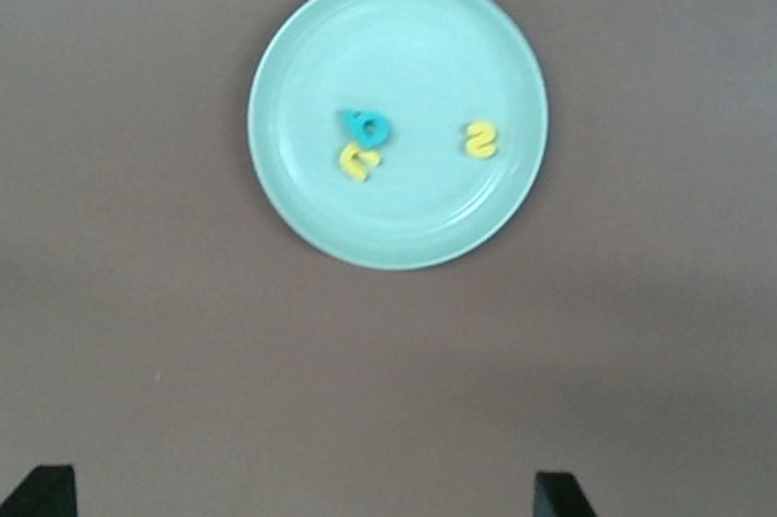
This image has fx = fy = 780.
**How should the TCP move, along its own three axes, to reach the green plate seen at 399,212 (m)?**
0.040 right / 0.009 up / 0.390 forward

